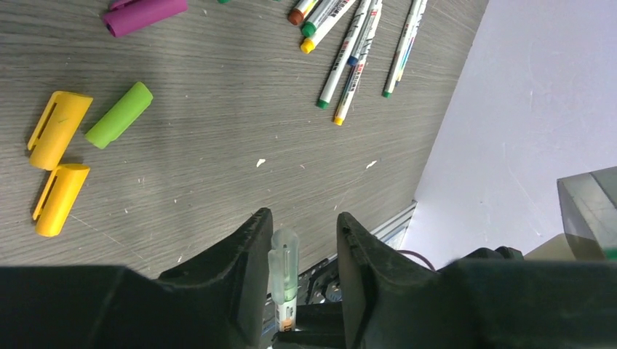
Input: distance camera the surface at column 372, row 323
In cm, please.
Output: 6.5 centimeters
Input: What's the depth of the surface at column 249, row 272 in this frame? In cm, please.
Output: 9.3 centimeters
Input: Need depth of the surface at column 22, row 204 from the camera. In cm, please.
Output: 16.2 centimeters
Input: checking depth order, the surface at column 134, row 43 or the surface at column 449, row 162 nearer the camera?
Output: the surface at column 134, row 43
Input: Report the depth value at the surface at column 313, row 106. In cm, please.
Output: 31.1 centimeters
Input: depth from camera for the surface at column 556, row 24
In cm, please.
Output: 53.2 centimeters
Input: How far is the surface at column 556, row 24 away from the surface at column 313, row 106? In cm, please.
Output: 51.1 centimeters
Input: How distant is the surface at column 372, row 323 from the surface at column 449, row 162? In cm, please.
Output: 69.5 centimeters
